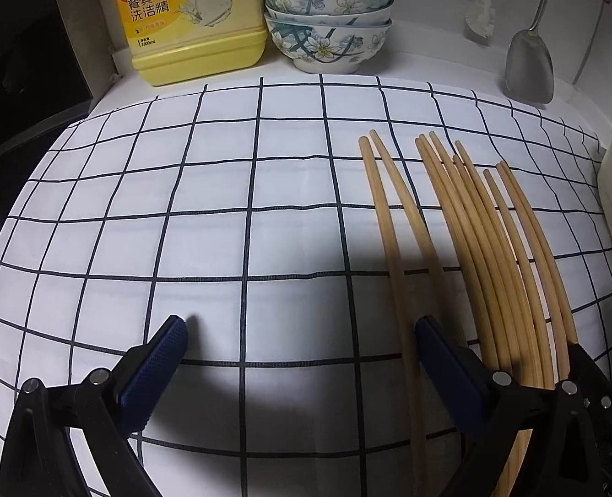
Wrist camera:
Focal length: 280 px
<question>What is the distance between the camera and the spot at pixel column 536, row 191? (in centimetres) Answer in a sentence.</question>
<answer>Seen from the camera, the spot at pixel column 536, row 191 lies at a depth of 16.1 cm.</answer>
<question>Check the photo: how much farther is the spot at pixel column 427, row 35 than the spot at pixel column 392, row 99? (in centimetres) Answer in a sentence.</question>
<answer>Relative to the spot at pixel column 392, row 99, the spot at pixel column 427, row 35 is further back by 6.4 cm.</answer>
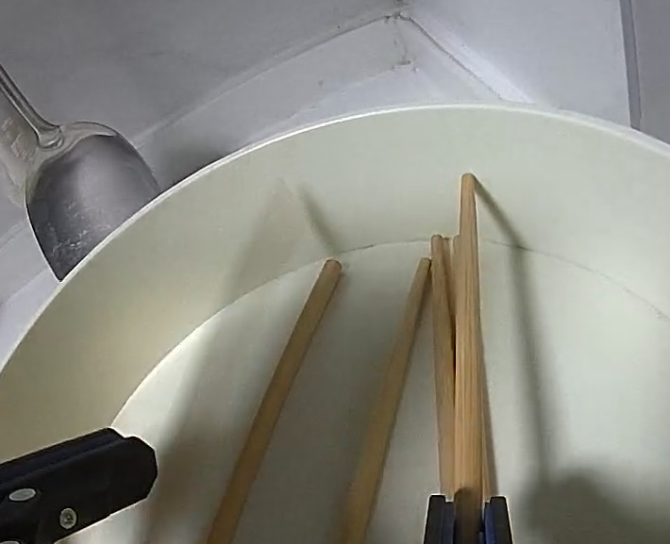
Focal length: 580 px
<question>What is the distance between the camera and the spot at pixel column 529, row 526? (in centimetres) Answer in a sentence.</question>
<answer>Seen from the camera, the spot at pixel column 529, row 526 lies at a depth of 13.7 cm.</answer>
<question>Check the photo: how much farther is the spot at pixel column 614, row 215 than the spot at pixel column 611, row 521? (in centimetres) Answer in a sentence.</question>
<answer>Relative to the spot at pixel column 611, row 521, the spot at pixel column 614, row 215 is further back by 3.0 cm.</answer>
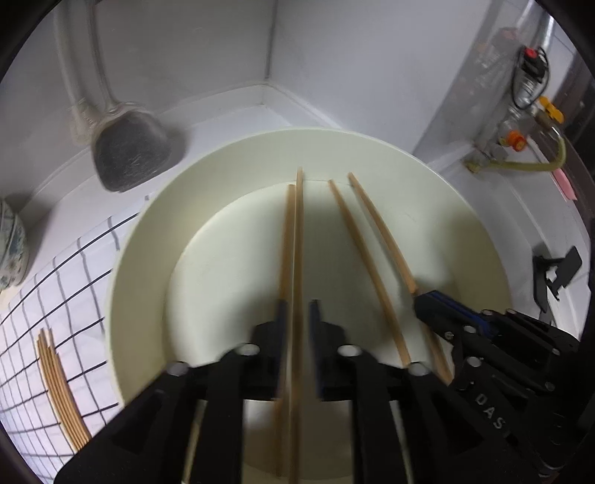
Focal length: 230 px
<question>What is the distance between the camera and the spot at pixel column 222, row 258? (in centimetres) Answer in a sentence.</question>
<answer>Seen from the camera, the spot at pixel column 222, row 258 lies at a depth of 16.9 cm.</answer>
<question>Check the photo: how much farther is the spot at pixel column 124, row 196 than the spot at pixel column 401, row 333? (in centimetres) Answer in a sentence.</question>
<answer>Relative to the spot at pixel column 401, row 333, the spot at pixel column 124, row 196 is further back by 5.2 cm.</answer>
